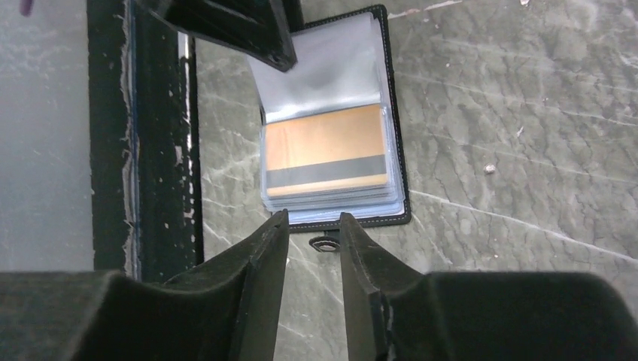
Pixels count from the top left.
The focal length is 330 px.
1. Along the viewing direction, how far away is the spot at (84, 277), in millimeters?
33 mm
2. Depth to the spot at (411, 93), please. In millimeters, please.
228 mm
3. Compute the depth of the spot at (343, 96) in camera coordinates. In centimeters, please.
22.6 cm
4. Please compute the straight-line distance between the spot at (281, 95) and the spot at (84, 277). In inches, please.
8.6 in
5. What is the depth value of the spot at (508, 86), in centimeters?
20.9 cm
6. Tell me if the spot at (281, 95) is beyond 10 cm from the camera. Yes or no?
yes
